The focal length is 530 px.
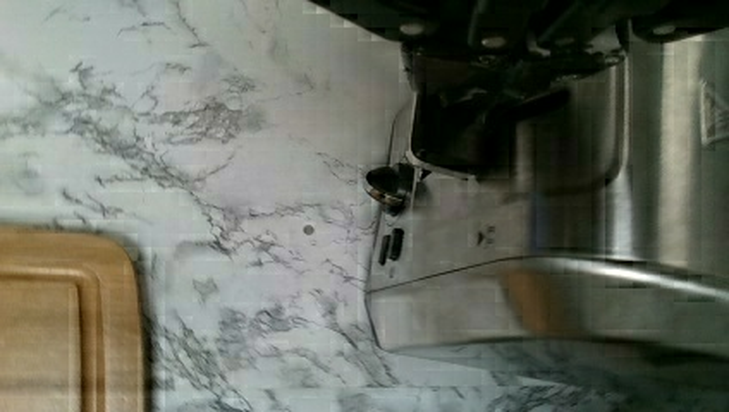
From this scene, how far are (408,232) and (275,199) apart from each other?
0.313 feet

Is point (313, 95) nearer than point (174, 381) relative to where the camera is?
No

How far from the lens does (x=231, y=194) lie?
301 mm

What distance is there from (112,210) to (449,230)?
0.595 feet

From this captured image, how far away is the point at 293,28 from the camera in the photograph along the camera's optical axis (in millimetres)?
339

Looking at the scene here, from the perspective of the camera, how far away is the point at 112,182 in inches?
11.11

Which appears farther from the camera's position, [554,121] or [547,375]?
[547,375]

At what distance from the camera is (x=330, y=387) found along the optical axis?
0.292 meters

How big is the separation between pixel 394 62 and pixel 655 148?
0.730ft

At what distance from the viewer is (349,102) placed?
13.34 inches

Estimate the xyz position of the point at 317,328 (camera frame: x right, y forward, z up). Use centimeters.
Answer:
(-3.1, 29.7, -7.2)

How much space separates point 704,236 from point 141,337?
0.233 meters

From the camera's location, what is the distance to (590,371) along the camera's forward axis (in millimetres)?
261

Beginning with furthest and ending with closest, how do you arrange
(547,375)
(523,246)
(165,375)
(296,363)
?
(547,375), (296,363), (165,375), (523,246)

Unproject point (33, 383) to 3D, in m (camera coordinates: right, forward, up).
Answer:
(-0.149, 0.233, -0.081)

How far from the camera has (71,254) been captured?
0.251 meters

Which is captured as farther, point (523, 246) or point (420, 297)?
point (420, 297)

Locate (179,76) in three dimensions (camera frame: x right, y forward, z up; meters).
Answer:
(-0.112, 0.309, 0.072)

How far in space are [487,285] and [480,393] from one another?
16.4 cm

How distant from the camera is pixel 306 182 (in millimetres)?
317

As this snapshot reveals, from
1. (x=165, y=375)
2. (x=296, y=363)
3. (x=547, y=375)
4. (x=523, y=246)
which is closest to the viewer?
(x=523, y=246)

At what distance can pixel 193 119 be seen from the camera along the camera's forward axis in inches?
12.00

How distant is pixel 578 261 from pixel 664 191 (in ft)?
0.107
